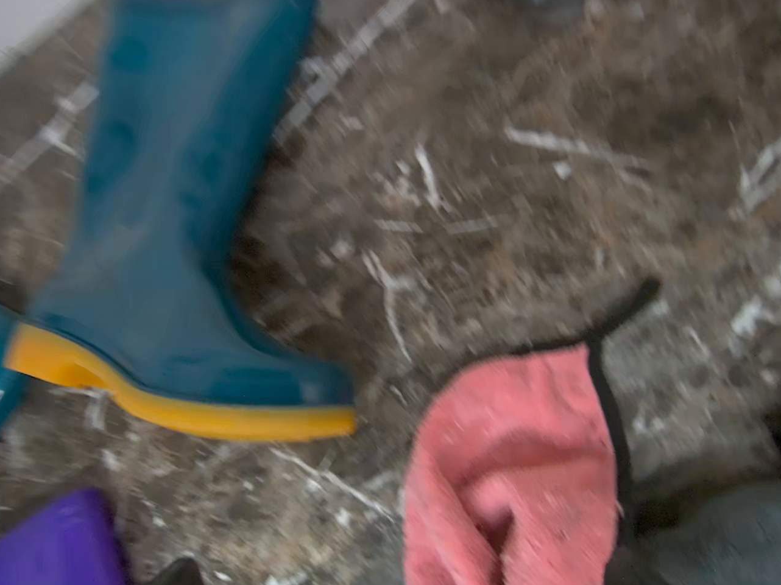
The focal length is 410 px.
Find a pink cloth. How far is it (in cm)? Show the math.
Location: (468, 501)
Edge pixels: (404, 526), (616, 526)
Span in the image = 616 - 404 = 212 px
Actual span ≈ 10.6 cm
Depth = focal length * actual span / span in the image = 410 * 10.6 / 212 = 20.5 cm
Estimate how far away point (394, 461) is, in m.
0.25
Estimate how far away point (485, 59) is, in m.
0.27
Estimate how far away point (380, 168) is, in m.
0.27
